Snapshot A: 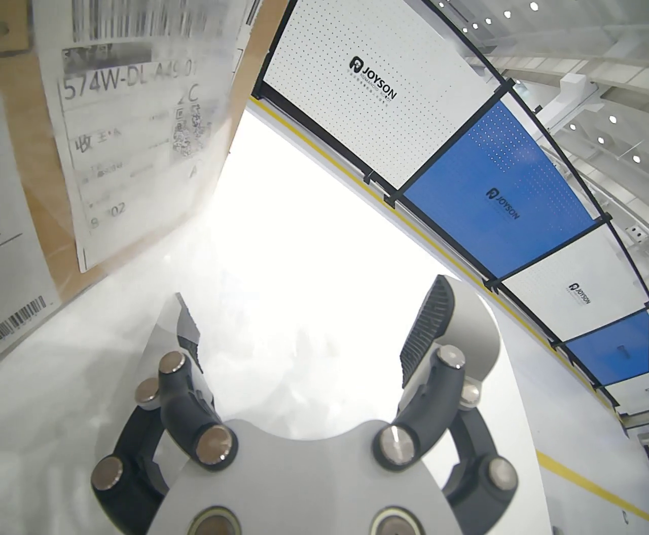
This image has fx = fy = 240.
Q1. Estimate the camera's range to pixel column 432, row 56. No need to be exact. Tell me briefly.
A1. Around 1.51 metres.

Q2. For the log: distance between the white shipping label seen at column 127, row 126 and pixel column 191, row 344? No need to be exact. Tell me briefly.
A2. I'd say 0.08 metres.

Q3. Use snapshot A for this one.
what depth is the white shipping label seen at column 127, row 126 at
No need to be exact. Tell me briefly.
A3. Estimated at 0.07 metres.

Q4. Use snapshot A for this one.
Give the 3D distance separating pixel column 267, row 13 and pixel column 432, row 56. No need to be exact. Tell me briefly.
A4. Estimated: 2.13 metres.

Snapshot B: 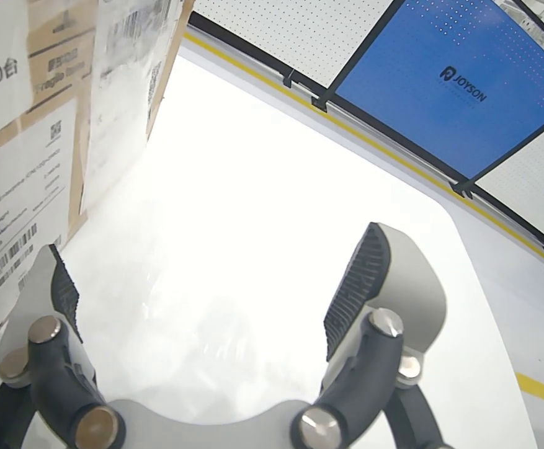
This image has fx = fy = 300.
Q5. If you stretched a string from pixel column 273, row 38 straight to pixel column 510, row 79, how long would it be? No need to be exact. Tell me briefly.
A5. Somewhere around 1.63 metres.

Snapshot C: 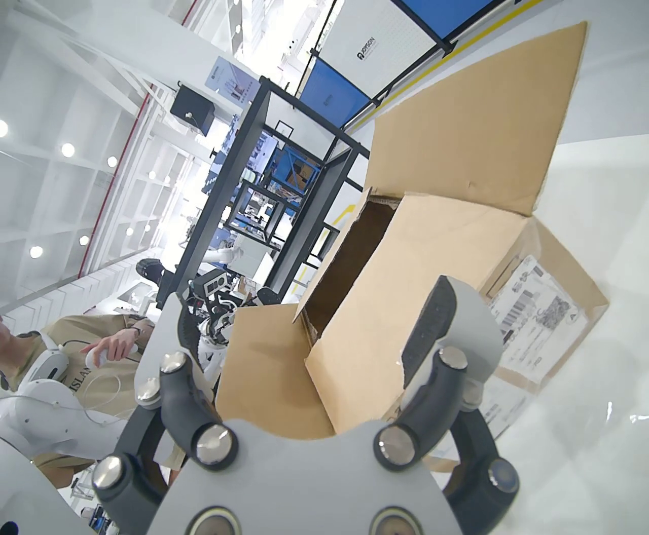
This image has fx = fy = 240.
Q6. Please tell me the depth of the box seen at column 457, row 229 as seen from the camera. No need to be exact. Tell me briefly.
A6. It's roughly 0.19 metres from the lens.

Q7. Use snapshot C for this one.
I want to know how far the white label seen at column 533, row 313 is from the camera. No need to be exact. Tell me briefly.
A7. It's about 0.19 metres away.

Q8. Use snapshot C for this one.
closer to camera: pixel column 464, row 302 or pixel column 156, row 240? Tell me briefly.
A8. Pretty sure it's pixel column 464, row 302.

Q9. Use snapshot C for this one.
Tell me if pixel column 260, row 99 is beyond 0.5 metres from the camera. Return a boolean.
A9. true

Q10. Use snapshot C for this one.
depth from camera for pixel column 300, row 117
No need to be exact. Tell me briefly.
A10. It's about 3.63 metres away.

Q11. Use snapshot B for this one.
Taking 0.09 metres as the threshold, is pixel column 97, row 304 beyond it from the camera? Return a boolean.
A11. true

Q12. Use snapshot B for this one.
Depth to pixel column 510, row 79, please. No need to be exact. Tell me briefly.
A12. About 2.15 metres from the camera.

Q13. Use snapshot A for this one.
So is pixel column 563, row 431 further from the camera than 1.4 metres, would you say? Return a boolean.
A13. true

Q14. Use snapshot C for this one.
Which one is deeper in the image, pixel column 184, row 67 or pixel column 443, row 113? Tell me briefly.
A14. Pixel column 184, row 67, it's more distant.

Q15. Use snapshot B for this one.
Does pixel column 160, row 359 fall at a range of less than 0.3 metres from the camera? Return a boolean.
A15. true

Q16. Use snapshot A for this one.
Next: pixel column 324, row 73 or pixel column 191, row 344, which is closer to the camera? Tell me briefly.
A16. Pixel column 191, row 344.

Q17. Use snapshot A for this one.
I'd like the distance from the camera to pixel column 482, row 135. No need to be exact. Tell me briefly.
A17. Looks like 1.76 metres.

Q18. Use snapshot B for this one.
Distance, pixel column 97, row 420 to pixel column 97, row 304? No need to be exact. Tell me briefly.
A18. Looks like 0.12 metres.

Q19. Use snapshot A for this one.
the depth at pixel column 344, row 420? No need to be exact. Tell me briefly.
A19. Roughly 0.16 metres.

